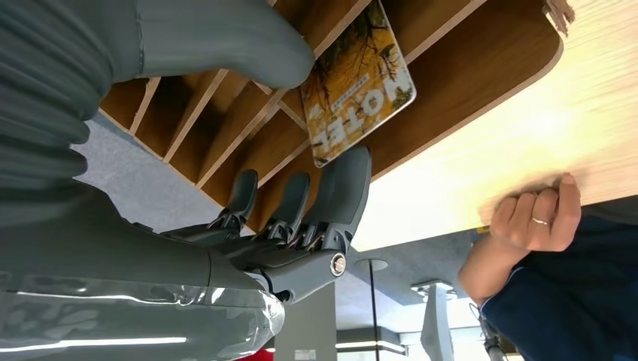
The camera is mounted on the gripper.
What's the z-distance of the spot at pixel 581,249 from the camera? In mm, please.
528
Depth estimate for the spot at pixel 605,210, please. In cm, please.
47.5
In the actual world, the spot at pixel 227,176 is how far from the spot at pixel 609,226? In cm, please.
57.5
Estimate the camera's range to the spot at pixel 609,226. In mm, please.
500
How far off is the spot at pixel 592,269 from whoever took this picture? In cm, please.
51.4
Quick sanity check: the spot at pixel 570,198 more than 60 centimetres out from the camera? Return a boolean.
False
